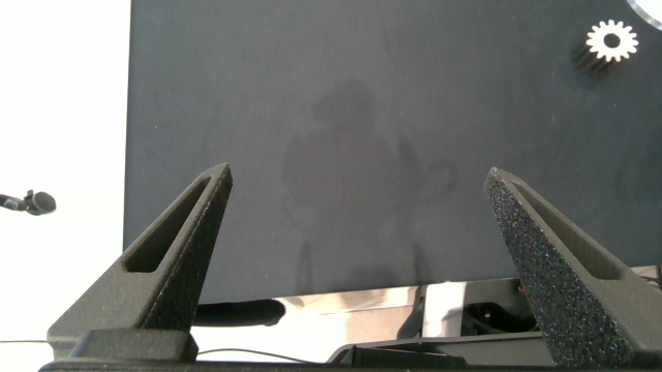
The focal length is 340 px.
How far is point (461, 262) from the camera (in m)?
0.309
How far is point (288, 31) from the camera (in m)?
0.371
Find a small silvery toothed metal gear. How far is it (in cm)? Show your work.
Position in the image: (610, 44)
Edge pixels: (593, 27), (615, 64)
Size in pixels = √((615 − 593)² + (64 − 27)²) = 43 px
Real size ≈ 4.0 cm
Depth = focal length × real size / size in pixels = 340 × 4.0 / 43 = 31.6 cm
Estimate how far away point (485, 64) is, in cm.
34.1
